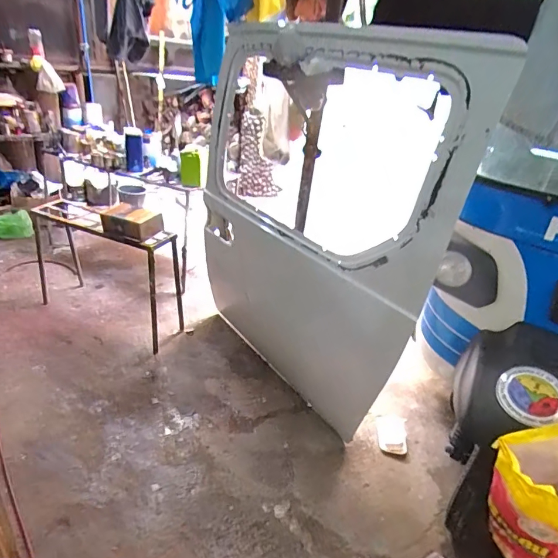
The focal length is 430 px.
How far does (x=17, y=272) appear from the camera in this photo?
8.356ft

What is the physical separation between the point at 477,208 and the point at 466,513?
99.1 centimetres

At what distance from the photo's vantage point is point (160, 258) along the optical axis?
2.651 meters

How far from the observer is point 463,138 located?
3.721 ft

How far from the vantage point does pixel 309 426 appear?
186.3 cm

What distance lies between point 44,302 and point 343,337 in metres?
1.707

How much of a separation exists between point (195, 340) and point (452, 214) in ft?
4.937

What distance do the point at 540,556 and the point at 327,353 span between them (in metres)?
0.953

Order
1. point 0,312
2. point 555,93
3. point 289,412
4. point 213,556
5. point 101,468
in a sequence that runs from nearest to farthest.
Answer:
point 555,93 → point 213,556 → point 101,468 → point 289,412 → point 0,312

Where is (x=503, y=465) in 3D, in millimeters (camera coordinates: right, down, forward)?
(588, 490, 1120)

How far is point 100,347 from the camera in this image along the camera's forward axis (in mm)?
2050

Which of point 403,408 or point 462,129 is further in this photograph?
point 403,408

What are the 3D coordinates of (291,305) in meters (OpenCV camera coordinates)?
(0.060, 0.127, 2.038)

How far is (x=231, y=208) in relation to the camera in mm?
1883

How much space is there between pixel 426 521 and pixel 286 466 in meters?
0.540

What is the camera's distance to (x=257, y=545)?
1.391 m

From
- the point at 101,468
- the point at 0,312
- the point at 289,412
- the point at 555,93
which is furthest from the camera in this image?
the point at 0,312

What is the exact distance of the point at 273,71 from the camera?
1.697 metres

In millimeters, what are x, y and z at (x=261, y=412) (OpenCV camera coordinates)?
(-78, 601, 1916)

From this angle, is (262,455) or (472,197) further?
(262,455)

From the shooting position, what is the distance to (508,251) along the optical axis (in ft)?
4.589

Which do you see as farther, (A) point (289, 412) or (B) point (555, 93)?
(A) point (289, 412)

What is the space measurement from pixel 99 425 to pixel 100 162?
5.138 feet
